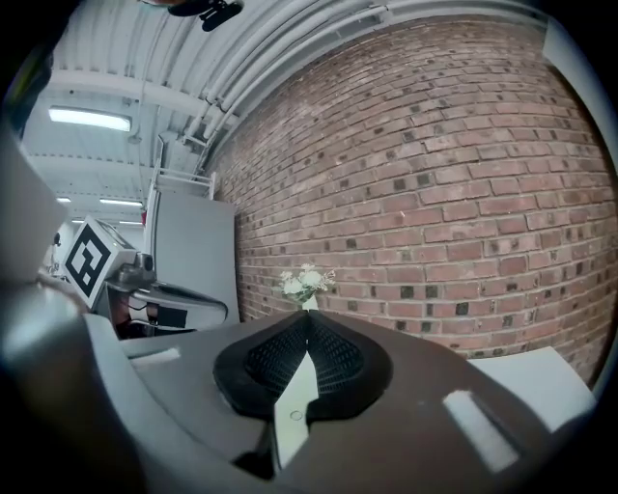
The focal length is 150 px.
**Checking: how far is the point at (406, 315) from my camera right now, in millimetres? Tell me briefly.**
The point at (406, 315) sits about 395 millimetres away.

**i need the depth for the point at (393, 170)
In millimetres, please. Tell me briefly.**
It's about 428 millimetres away.

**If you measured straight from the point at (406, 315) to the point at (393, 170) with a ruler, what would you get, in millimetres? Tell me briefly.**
Just about 490 millimetres.

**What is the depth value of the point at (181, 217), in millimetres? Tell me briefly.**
The depth is 660 millimetres.

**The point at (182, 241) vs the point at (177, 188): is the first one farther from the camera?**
No.

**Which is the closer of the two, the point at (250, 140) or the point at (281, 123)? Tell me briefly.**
The point at (281, 123), by the look of it.

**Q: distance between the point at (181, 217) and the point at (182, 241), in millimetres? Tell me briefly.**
approx 137 millimetres

